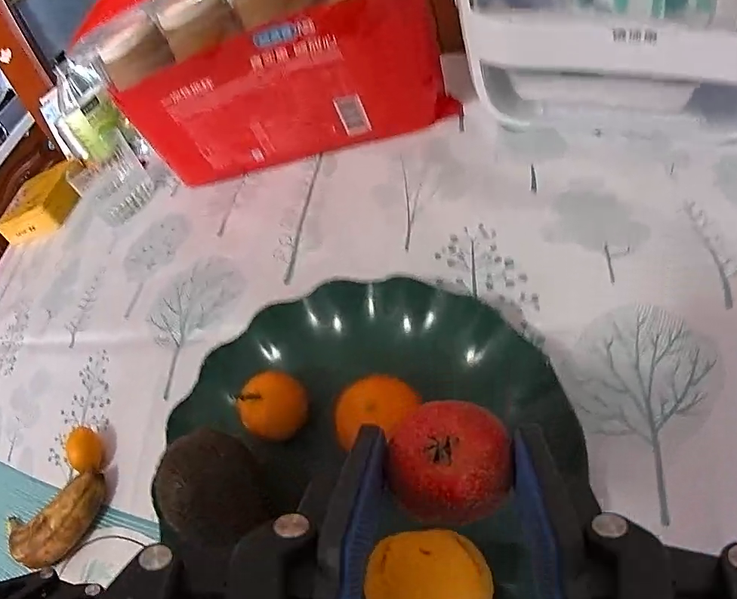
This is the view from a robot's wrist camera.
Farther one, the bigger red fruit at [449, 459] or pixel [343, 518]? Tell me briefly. Probably the bigger red fruit at [449, 459].
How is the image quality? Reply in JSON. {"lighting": "bright enough, with glare spots on the plate", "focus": "slightly soft"}
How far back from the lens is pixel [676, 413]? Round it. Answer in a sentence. Pixel [676, 413] sits about 20 centimeters away.
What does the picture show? A gripper reaches over fruit on a scalloped green plate, on a table with a tree-patterned cloth and various packages and containers behind.
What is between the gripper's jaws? A round red fruit is between the jaws.
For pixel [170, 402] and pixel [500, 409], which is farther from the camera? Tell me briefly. Looks like pixel [170, 402].
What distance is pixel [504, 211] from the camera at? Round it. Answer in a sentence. It's about 31 centimeters away.
